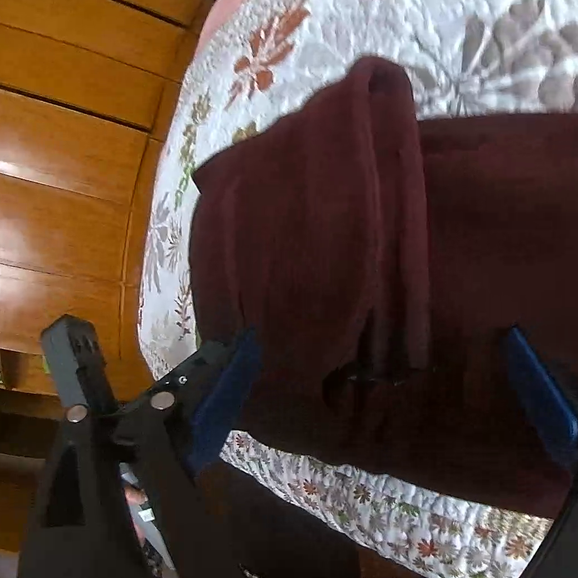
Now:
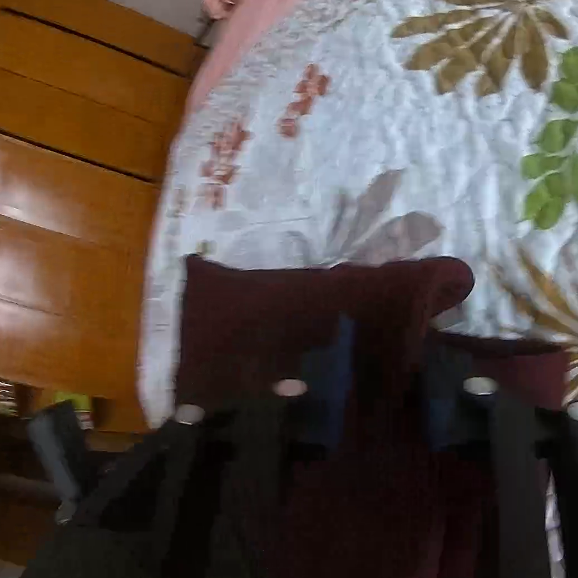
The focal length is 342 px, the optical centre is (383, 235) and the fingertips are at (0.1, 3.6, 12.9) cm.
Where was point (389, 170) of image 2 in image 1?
out of view
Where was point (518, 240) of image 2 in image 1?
out of view
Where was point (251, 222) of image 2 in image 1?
[323, 80]
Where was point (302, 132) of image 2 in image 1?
out of view
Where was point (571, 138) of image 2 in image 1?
out of view
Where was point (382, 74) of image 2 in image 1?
out of view
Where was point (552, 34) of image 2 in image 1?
out of view
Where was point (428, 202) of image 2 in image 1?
out of view
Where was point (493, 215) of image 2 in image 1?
out of view
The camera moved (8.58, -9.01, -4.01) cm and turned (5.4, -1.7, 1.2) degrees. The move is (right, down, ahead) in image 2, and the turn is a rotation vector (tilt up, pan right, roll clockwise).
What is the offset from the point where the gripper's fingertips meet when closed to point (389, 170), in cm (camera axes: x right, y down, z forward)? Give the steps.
Same point in image 1: out of view, so can't triangulate
Depth by eye ≈ 20.5 cm
Right of the camera = (x − centre x) × depth / focal length = (389 − 383) × 20.5 / 342 = 0.4 cm
Down from the camera = (y − centre y) × depth / focal length = (170 − 235) × 20.5 / 342 = -3.9 cm
From the fingertips = (right, down, depth) − fingertips = (0.4, -3.9, 20.5) − (0.1, 3.6, 12.9) = (0.3, -7.5, 7.6) cm
Is that point where the fingertips would close? no
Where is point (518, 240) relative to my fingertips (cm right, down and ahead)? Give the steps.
Same point in image 1: out of view, so can't triangulate
Depth by eye ≈ 14.2 cm
Right of the camera ≈ 5.9 cm
Down from the camera ≈ 0.2 cm
From the fingertips = (right, down, depth) − fingertips = (5.9, 0.2, 14.2) − (0.1, 3.6, 12.9) = (5.8, -3.4, 1.3) cm
Is that point where the fingertips would close? no
